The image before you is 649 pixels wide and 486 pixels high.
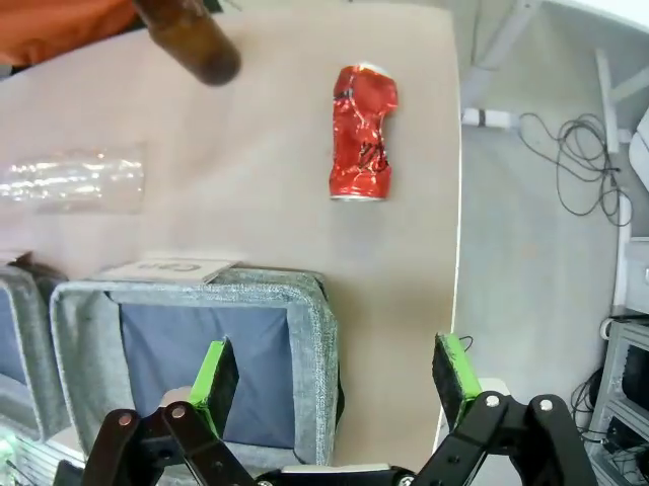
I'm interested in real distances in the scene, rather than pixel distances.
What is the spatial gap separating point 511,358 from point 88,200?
4.307 ft

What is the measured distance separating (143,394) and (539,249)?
1.247m

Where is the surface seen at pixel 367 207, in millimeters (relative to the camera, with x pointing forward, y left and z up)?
(348, -41, 41)

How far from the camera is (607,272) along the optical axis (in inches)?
43.24

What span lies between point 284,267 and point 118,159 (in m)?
0.241

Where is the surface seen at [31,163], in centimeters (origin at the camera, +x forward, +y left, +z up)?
(40.0, 42.3, 12.5)

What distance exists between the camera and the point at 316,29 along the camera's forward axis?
1.145 feet

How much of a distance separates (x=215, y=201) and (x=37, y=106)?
1.182 feet

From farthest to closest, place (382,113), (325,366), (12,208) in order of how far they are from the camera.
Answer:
1. (12,208)
2. (382,113)
3. (325,366)

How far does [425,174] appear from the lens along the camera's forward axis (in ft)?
1.120

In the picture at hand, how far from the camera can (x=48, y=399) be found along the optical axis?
332 millimetres

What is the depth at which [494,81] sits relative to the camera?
44.95 inches

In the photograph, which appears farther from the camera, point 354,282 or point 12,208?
point 12,208

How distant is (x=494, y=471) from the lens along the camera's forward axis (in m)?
1.125

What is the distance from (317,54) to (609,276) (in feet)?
4.454

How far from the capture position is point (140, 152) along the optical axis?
0.376 meters

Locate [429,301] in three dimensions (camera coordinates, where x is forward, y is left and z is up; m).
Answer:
(0.344, -0.101, -0.050)

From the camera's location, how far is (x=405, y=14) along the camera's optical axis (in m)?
0.338

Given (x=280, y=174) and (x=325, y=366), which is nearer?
(x=325, y=366)

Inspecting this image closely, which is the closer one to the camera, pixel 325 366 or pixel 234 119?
pixel 325 366

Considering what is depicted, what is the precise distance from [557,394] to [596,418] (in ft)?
0.660

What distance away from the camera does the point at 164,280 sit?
29.1cm

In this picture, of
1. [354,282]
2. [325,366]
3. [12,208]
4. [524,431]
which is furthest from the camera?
[12,208]
